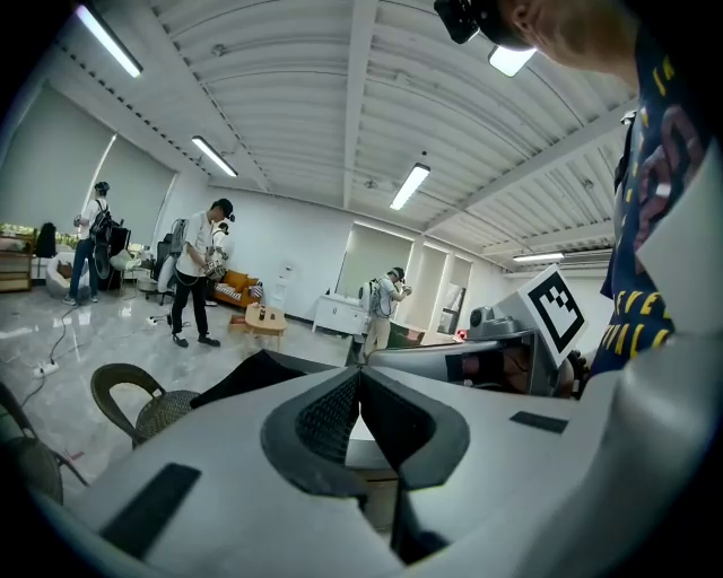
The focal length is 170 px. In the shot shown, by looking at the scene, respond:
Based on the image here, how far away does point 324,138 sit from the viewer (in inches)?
74.12

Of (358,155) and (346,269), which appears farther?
(346,269)

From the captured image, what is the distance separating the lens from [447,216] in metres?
2.950

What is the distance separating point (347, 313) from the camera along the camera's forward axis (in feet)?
11.419

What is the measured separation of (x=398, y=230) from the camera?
161.55 inches

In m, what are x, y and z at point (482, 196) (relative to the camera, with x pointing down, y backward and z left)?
(-1.273, -1.970, -1.801)

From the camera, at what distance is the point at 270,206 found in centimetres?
364.8

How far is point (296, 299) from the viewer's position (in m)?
3.759

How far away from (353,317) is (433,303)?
88.97 inches

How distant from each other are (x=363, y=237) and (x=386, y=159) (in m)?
2.066

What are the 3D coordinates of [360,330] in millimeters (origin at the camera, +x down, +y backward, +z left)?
(955, -3532, -66)

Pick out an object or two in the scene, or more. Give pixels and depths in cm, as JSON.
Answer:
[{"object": "bag", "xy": [244, 378], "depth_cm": 40.8}]

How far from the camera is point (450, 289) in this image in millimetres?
4434

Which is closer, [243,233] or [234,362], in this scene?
[234,362]

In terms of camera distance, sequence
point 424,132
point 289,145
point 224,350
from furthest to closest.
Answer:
point 289,145
point 224,350
point 424,132

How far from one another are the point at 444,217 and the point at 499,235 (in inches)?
55.91

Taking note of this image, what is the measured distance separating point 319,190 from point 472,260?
445.2 cm

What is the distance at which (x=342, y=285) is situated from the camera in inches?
157.21
